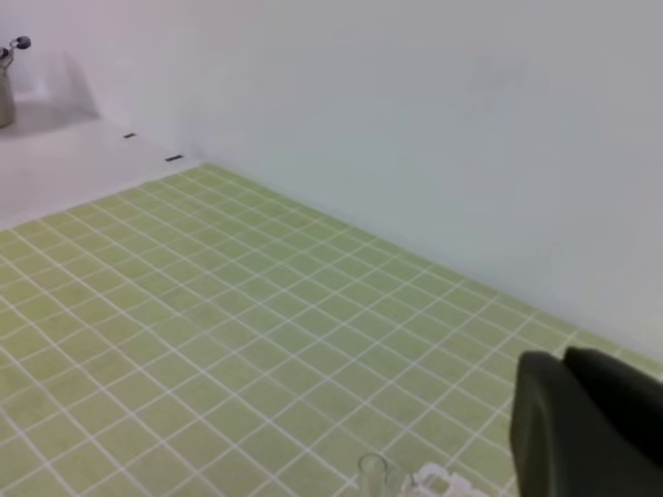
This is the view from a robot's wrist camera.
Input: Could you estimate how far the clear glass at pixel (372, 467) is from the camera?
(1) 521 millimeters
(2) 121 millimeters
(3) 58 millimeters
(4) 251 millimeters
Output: 1
